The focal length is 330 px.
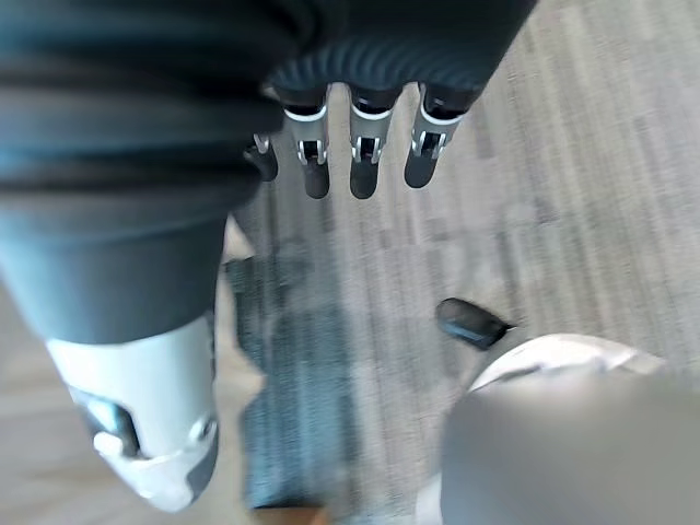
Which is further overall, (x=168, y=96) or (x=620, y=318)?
(x=620, y=318)

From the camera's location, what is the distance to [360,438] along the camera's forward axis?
0.574 m

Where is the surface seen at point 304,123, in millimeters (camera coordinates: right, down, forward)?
(-14, -59, 129)

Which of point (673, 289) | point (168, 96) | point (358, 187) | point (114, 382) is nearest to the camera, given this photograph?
point (168, 96)

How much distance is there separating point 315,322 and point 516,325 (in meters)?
0.356

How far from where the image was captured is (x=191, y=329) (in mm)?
70

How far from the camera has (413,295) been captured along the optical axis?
1.993 ft

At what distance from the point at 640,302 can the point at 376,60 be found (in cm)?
66.7

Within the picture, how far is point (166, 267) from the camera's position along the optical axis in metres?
0.060

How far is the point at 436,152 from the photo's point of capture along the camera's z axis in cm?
14.4

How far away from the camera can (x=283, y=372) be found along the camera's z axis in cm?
63.4

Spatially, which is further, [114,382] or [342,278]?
[342,278]

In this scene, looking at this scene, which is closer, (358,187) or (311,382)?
(358,187)

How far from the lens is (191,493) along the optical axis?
10.1cm

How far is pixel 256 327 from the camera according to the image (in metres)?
0.668

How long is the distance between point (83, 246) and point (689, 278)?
75.4 cm

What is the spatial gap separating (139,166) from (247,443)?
68.2cm

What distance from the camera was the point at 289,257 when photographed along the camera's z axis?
0.681 metres

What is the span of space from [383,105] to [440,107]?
0.071 ft

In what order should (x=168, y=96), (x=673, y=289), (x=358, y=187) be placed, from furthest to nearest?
1. (x=673, y=289)
2. (x=358, y=187)
3. (x=168, y=96)

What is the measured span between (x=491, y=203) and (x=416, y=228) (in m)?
0.141

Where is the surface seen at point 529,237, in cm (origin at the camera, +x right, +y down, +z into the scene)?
(33.2, -6.6, 58.1)

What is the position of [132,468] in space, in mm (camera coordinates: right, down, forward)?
(-49, 46, 78)
